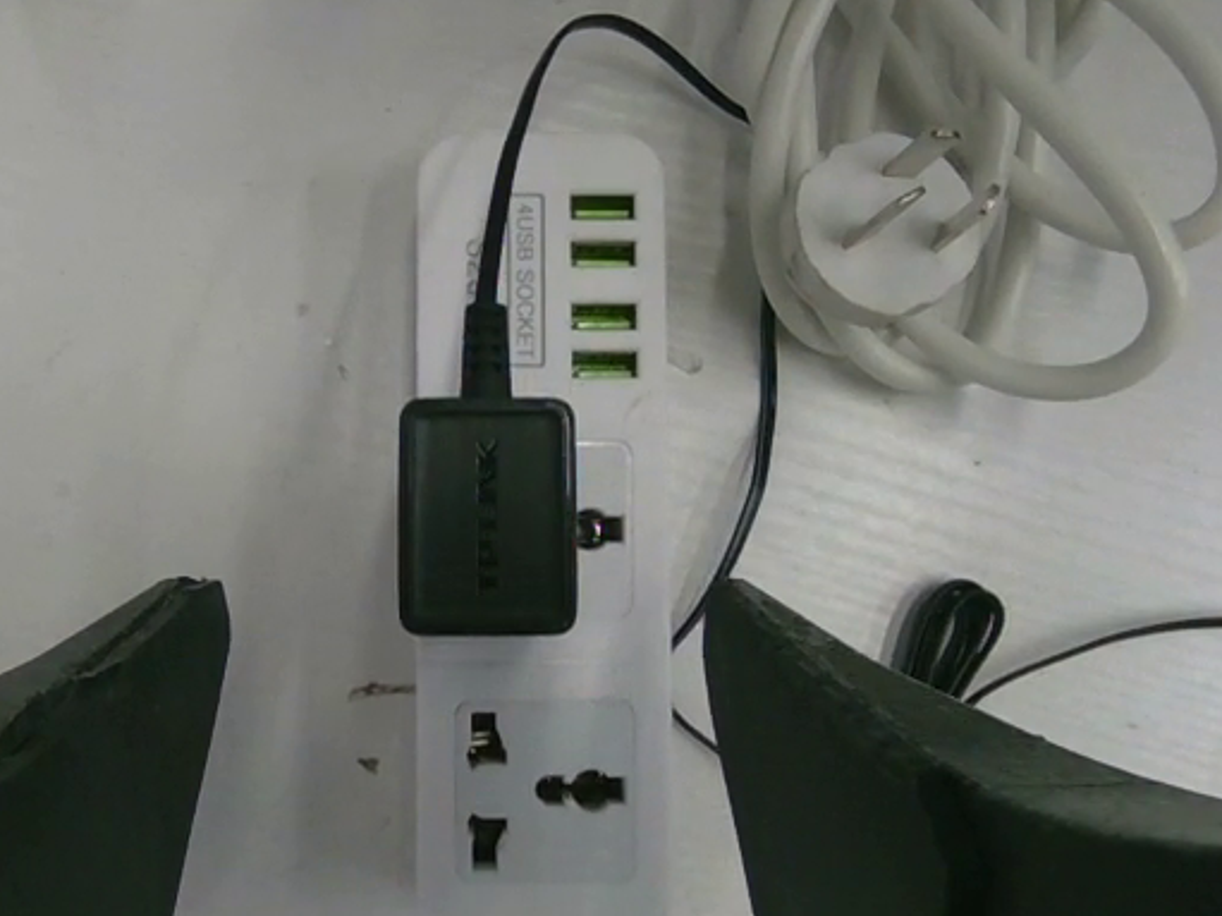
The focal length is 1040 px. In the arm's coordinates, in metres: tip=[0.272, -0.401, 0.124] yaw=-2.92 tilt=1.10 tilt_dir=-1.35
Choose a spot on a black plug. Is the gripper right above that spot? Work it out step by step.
Black plug: at (486, 515)
Where the gripper would land: (461, 606)
Offset right in the image ≈ 0.003 m
Offset up in the image ≈ 0.013 m
Image right, in the arm's axes = (cos(yaw), sin(yaw)) = (cos(-2.92), sin(-2.92)) = (-0.976, -0.220)
Image up, in the arm's axes = (-sin(yaw), cos(yaw)) = (0.220, -0.976)
Move = offset right * image right + offset up * image up = 0.003 * (-0.976, -0.220) + 0.013 * (0.220, -0.976) = (0.000, -0.013) m
Target = tip + move = (0.272, -0.401) + (0.000, -0.013) = (0.272, -0.414) m
Distance to move = sqrt(0.000^2 + (-0.013)^2) = 0.013 m
Lined up (within 0.02 m)? 0.013 < 0.02, so yes
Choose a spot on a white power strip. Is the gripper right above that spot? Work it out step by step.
White power strip: at (632, 694)
Where the gripper would land: (461, 606)
Offset right in the image ≈ 0.030 m
Offset up in the image ≈ -0.012 m
Image right, in the arm's axes = (cos(yaw), sin(yaw)) = (cos(-2.92), sin(-2.92)) = (-0.976, -0.220)
Image up, in the arm's axes = (-sin(yaw), cos(yaw)) = (0.220, -0.976)
Move = offset right * image right + offset up * image up = 0.030 * (-0.976, -0.220) + (-0.012) * (0.220, -0.976) = (-0.032, 0.005) m
Target = tip + move = (0.272, -0.401) + (-0.032, 0.005) = (0.240, -0.396) m
Distance to move = sqrt((-0.032)^2 + 0.005^2) = 0.032 m
Lined up (within 0.02 m)? 0.032 >= 0.02, so no
